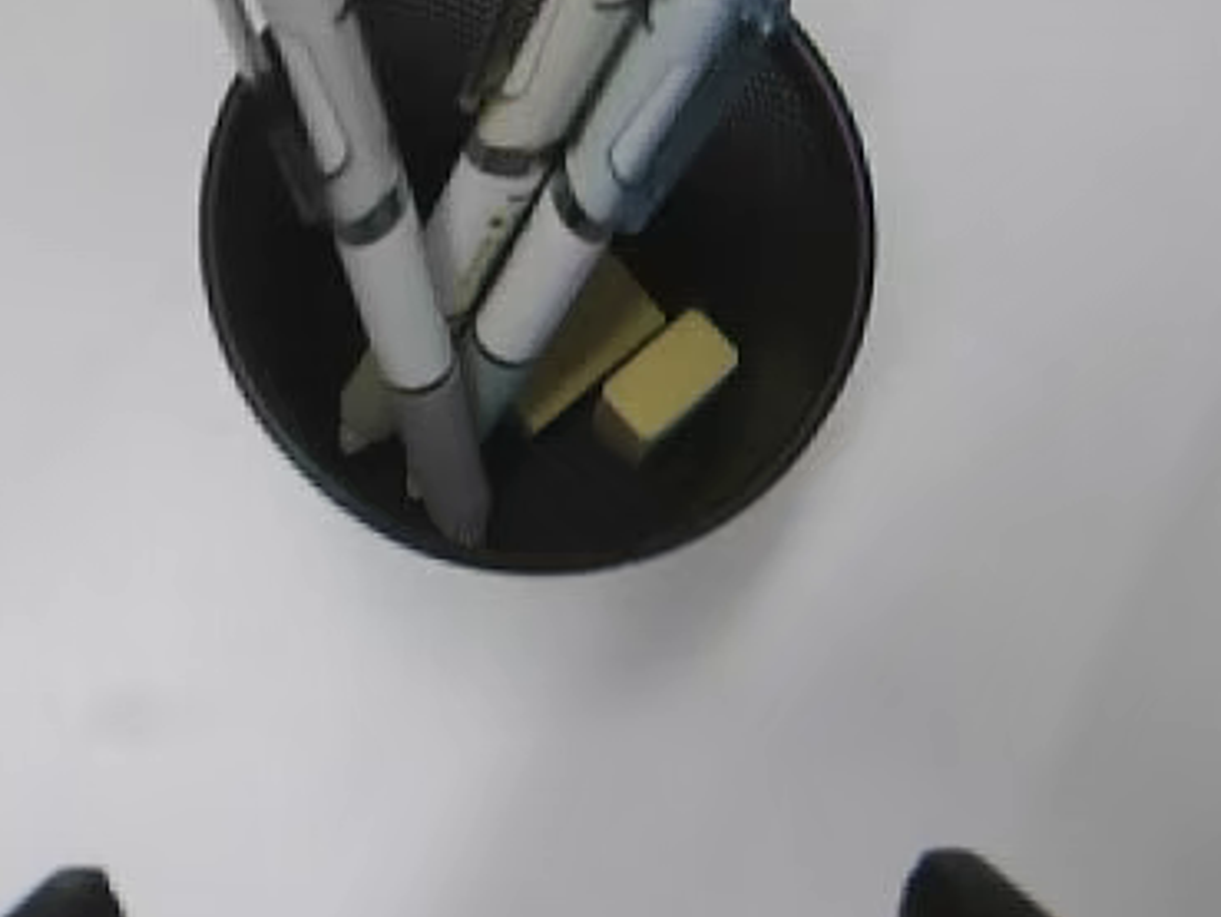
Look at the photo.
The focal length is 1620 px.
### In the real world, how wide is the eraser at (689, 359)?
The width of the eraser at (689, 359) is 1.3cm.

### how long is the thing, the eraser at (689, 359)
The longest visible dimension of the eraser at (689, 359) is 2.7cm.

### dist the pen holder at (766, 243) to the eraser at (689, 359)?
The straight-line distance between the pen holder at (766, 243) and the eraser at (689, 359) is 2.9cm.

